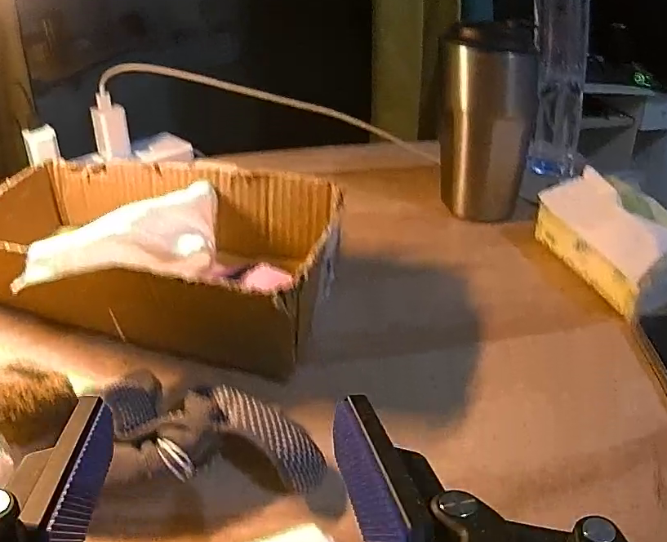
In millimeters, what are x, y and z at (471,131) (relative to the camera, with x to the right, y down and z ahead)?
(117, -113, 394)

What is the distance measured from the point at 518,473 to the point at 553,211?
0.714 feet

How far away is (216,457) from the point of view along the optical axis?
23.1 centimetres

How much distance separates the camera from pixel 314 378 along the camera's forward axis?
0.282 metres

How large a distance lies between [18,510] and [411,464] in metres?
0.074

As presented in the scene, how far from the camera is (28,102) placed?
0.541 metres

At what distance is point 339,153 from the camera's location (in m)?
0.572

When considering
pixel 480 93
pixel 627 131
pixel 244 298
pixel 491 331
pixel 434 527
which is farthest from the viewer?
pixel 627 131

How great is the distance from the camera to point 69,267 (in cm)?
22.7

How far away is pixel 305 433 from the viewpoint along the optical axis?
23.1 centimetres

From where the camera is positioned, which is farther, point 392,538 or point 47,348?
point 47,348

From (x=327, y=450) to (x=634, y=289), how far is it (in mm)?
236

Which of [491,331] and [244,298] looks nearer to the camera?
[244,298]

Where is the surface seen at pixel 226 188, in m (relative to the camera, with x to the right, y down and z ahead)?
(-0.077, -0.060, 0.356)

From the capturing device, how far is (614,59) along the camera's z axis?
1409mm

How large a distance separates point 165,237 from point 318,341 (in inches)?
4.42

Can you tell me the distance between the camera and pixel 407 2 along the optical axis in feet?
2.853

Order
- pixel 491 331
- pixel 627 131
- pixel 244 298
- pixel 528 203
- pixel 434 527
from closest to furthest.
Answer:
pixel 434 527, pixel 244 298, pixel 491 331, pixel 528 203, pixel 627 131

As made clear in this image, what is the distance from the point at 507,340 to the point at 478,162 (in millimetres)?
164

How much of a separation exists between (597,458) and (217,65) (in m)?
0.879

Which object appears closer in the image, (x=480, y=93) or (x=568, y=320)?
(x=568, y=320)

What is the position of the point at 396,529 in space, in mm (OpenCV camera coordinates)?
(13, 44, 79)

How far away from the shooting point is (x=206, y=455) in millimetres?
213
